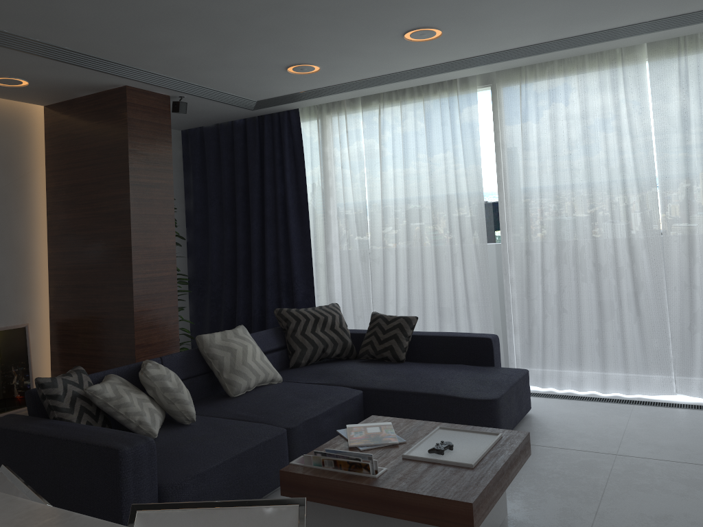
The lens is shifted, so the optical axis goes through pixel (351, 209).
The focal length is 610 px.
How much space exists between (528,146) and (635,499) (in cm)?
273

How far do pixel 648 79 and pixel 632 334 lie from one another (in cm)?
192

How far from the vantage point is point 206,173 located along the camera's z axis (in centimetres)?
653

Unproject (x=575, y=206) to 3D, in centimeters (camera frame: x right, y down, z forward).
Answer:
(171, -2, 463)

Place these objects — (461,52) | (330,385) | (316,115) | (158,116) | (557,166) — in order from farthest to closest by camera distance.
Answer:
(316,115)
(158,116)
(557,166)
(461,52)
(330,385)

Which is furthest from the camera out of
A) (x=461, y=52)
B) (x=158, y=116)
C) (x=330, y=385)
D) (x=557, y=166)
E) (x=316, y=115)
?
(x=316, y=115)

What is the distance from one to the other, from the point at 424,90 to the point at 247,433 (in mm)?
3340

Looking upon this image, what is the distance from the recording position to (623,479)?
298 centimetres

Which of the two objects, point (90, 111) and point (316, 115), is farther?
point (316, 115)

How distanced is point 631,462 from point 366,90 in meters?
3.46

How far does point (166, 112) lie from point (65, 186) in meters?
1.05

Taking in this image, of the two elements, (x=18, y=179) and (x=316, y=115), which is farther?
(x=316, y=115)

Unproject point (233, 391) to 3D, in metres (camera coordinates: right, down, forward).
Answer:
(-0.72, 1.11, 3.70)

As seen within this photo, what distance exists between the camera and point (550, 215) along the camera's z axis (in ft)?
15.7

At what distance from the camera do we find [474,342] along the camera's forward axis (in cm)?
440

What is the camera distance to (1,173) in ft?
16.4

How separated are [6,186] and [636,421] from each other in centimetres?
506

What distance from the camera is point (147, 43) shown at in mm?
3821

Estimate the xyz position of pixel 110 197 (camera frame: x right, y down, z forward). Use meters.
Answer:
(-1.91, -0.10, 4.80)

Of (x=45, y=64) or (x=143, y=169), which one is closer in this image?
(x=45, y=64)

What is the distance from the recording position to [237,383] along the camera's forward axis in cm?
374

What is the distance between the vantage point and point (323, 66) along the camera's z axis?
4516 millimetres

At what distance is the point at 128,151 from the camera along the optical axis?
15.5 feet
